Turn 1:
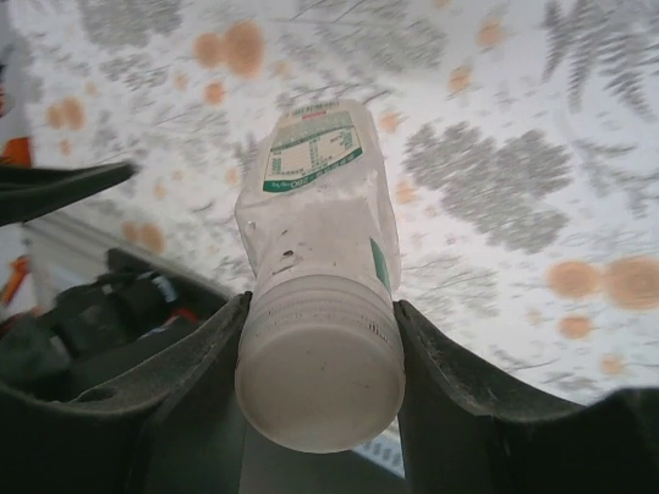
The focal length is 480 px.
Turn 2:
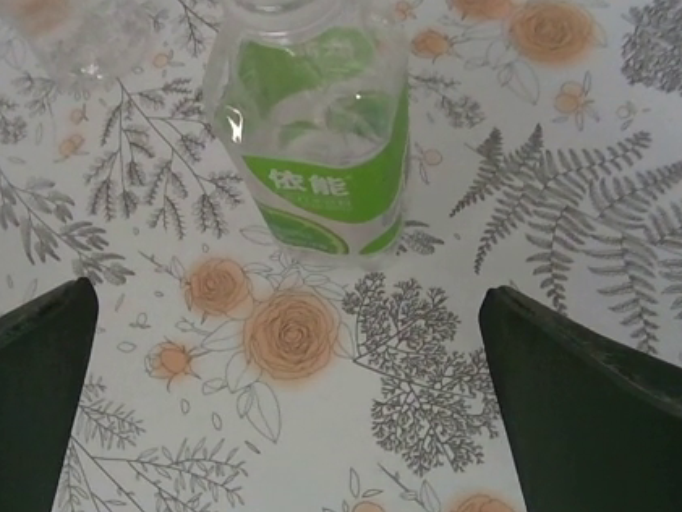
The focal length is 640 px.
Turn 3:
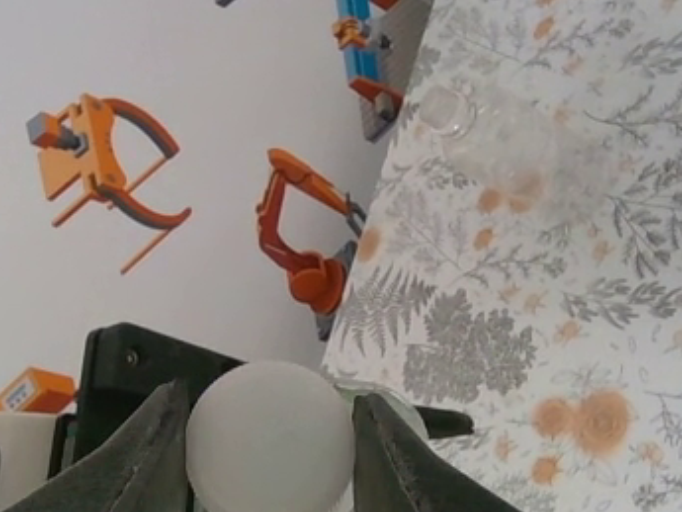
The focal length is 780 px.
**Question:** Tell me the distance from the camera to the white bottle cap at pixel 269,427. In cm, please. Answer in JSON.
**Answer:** {"result_cm": 14}

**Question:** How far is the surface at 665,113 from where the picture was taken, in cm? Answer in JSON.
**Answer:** {"result_cm": 60}

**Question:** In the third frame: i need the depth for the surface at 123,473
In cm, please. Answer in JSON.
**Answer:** {"result_cm": 9}

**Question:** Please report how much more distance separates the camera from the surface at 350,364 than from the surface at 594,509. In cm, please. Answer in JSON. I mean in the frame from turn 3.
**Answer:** {"result_cm": 28}

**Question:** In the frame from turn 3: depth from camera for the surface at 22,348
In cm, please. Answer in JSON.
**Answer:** {"result_cm": 74}

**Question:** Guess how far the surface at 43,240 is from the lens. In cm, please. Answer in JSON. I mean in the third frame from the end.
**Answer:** {"result_cm": 72}

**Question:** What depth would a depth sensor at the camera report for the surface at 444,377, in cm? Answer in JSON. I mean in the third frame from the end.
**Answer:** {"result_cm": 9}

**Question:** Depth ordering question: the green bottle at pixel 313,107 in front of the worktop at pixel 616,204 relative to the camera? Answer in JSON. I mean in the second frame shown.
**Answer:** {"result": true}

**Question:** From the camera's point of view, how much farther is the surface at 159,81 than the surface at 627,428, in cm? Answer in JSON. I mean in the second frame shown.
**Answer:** {"result_cm": 25}

